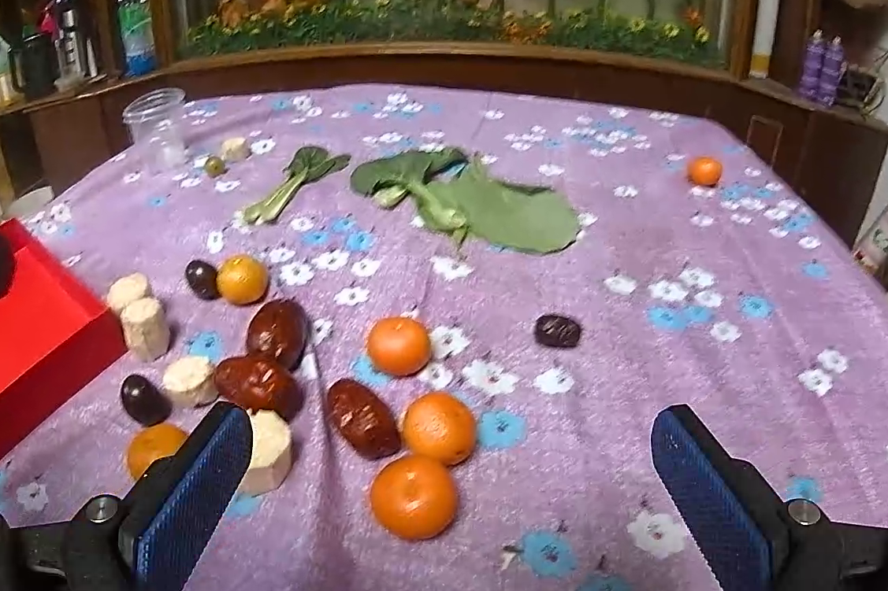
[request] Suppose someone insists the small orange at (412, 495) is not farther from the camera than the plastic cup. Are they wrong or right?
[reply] right
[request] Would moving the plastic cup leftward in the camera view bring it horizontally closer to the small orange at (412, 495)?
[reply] no
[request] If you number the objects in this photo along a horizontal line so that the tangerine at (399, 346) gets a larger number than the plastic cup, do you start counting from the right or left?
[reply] left
